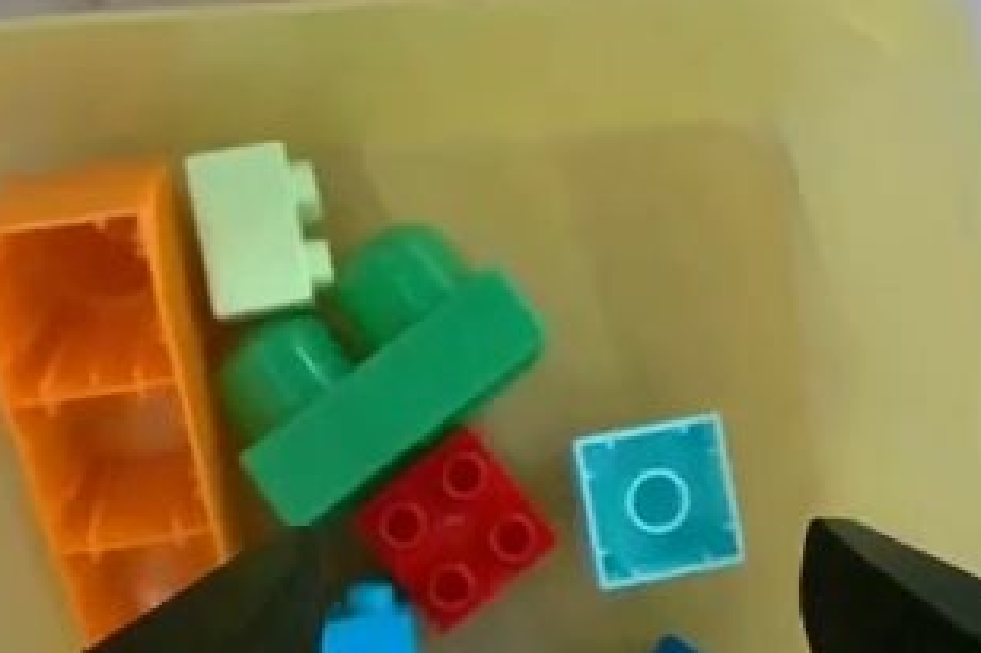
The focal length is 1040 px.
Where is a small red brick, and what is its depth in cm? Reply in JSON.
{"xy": [453, 520], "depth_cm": 21.3}
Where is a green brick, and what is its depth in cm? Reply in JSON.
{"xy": [390, 387], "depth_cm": 20.2}
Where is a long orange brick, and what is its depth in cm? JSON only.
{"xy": [71, 383], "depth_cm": 18.3}
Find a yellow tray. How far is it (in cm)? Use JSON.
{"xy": [915, 30], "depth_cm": 19.4}
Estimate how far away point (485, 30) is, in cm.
19.1
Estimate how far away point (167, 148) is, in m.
0.205
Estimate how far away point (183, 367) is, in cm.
18.4
